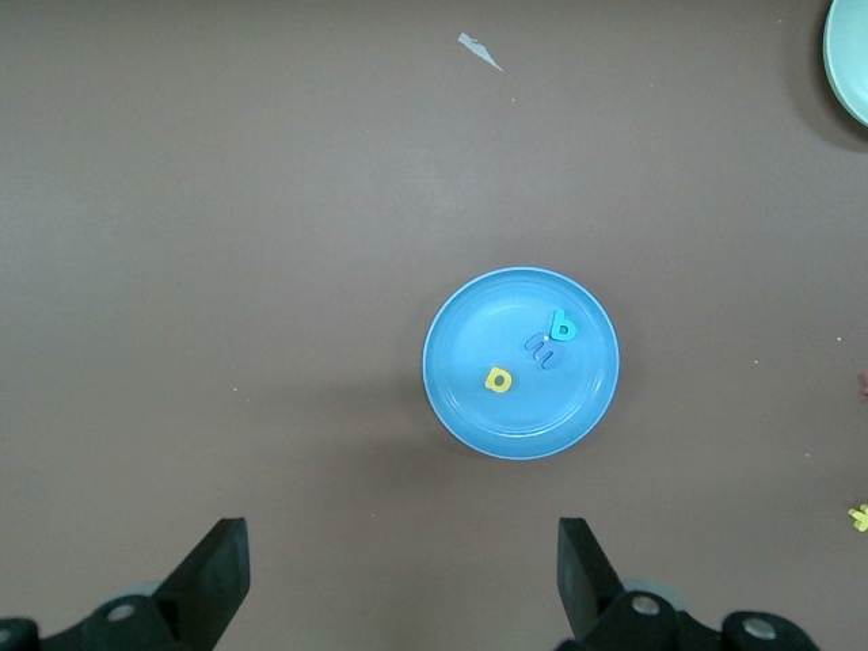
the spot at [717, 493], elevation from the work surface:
0.0 inches
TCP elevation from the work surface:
15.3 inches
